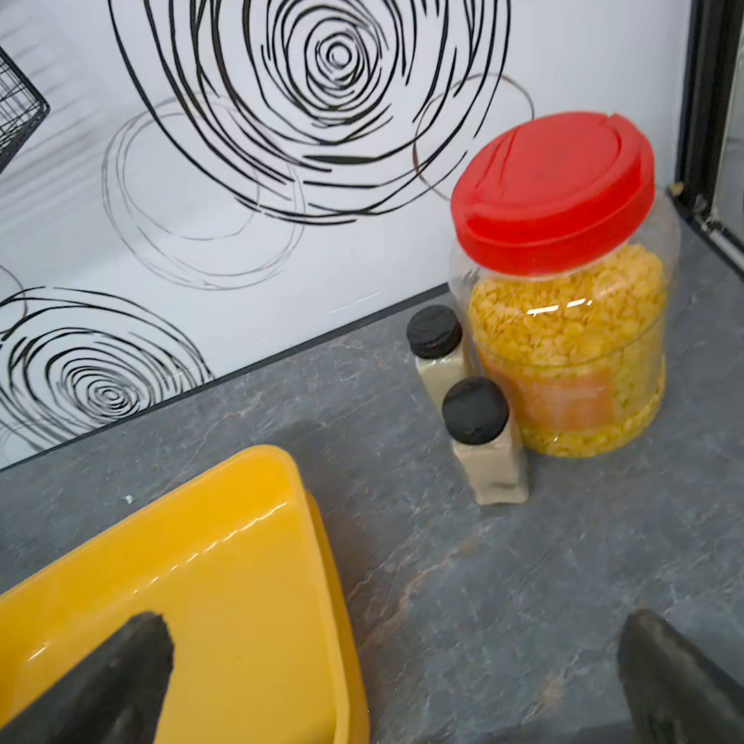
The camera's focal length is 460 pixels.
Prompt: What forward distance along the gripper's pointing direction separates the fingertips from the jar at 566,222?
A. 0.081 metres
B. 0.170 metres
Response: B

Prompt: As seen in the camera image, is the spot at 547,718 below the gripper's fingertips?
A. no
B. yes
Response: B

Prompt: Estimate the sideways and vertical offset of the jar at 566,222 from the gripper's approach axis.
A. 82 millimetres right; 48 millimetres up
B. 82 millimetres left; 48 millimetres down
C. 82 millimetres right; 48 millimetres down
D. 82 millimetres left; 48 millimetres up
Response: A

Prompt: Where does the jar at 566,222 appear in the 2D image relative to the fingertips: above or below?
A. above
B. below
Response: A

